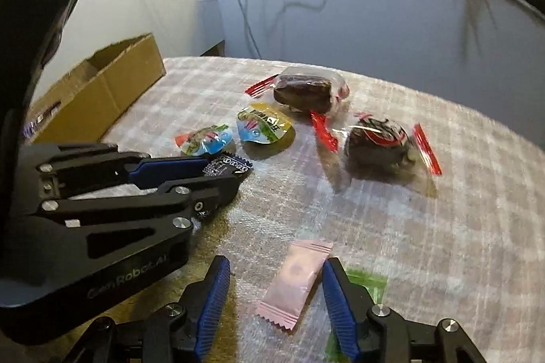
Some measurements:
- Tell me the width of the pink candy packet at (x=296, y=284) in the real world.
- roughly 1.9 centimeters
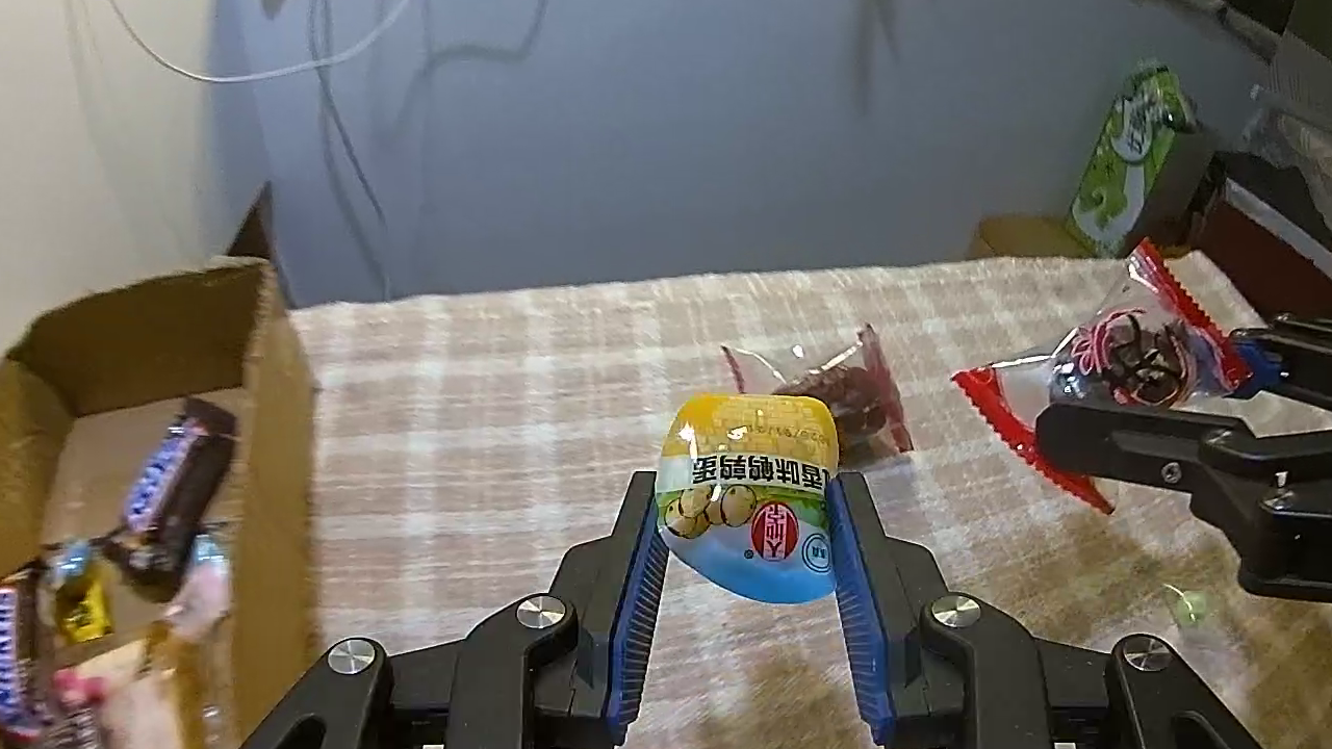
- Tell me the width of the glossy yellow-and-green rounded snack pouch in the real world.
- roughly 3.0 centimeters
